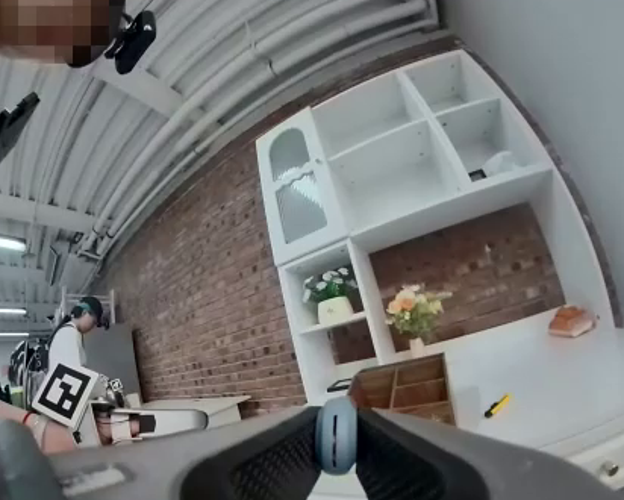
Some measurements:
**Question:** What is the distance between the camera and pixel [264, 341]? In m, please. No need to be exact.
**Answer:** 1.2 m

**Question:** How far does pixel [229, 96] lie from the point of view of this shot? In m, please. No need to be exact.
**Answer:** 1.4 m

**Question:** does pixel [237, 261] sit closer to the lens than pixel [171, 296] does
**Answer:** yes

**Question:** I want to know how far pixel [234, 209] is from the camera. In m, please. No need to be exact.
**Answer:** 1.5 m

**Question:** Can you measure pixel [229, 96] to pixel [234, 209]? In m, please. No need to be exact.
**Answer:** 0.8 m

